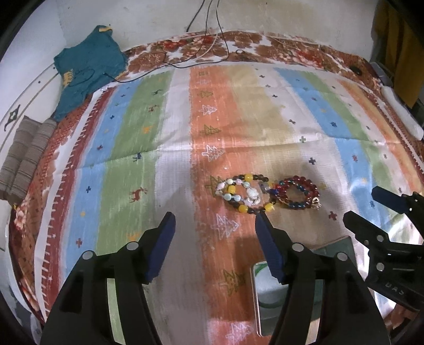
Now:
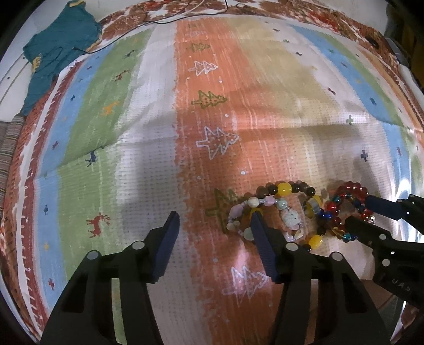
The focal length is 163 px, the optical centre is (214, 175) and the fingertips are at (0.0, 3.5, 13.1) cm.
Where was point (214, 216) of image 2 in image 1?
[209, 188]
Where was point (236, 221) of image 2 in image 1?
[220, 191]
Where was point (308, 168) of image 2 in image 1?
[265, 167]
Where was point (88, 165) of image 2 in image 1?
[134, 161]
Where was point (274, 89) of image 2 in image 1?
[250, 123]
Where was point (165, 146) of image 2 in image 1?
[184, 153]
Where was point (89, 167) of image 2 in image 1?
[135, 162]
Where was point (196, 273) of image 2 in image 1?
[197, 215]
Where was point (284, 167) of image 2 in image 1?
[250, 166]
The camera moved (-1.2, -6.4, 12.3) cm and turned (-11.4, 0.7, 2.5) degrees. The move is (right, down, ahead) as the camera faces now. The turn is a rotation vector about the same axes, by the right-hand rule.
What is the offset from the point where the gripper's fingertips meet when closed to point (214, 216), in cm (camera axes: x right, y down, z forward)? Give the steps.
Same point in image 1: (209, 188)
Lens distortion: small
With the camera's turn undone = (209, 188) rotated by (11.4, -0.7, -2.5) degrees = (207, 156)
Disparity in y = 156 - 216 = -60 px
Pixels from centre = 156 - 175 = -19 px
Depth = (focal length · move down - pixels from centre · move ahead) / disparity = (163 · (-6.4) - (-19) · 12.3) / (-60) = (-1043.2 - (-233.7)) / (-60) = -809.5 / (-60) = 13.5 cm
Right of the camera = (x - centre x) · depth / focal length = (214 - 214) · 13.5 / 163 = 0.0 cm
Down from the camera = (y - centre y) · depth / focal length = (216 - 175) · 13.5 / 163 = 3.4 cm
Offset = (right, down, depth) - fingertips = (0.0, 3.4, 13.5) - (0.0, 3.5, 13.1) = (0.0, -0.1, 0.4) cm
Between the fingers? yes
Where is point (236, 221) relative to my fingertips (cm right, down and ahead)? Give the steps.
Same point in image 1: (220, 191)
Lens distortion: small
With the camera's turn undone = (220, 191) rotated by (11.4, -0.7, -2.5) degrees = (218, 158)
Disparity in y = 158 - 221 = -63 px
Pixels from centre = 158 - 175 = -17 px
Depth = (focal length · move down - pixels from centre · move ahead) / disparity = (163 · (-6.4) - (-17) · 12.3) / (-63) = (-1043.2 - (-209.1)) / (-63) = -834.1 / (-63) = 13.2 cm
Right of the camera ≈ 1.8 cm
Down from the camera ≈ 3.9 cm
Offset = (right, down, depth) - fingertips = (1.8, 3.9, 13.2) - (0.0, 3.5, 13.1) = (1.8, 0.4, 0.1) cm
Between the fingers? yes
